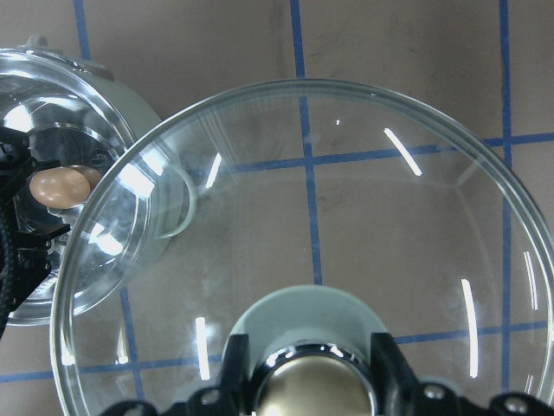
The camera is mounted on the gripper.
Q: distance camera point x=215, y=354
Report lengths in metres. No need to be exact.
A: 0.46 m
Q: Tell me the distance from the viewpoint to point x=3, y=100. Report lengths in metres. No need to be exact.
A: 0.39 m
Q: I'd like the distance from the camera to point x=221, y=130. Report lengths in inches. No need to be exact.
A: 9 in
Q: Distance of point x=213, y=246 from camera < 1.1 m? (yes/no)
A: yes
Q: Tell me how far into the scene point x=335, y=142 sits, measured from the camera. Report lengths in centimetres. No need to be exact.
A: 47 cm
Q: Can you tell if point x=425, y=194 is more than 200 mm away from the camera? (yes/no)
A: yes
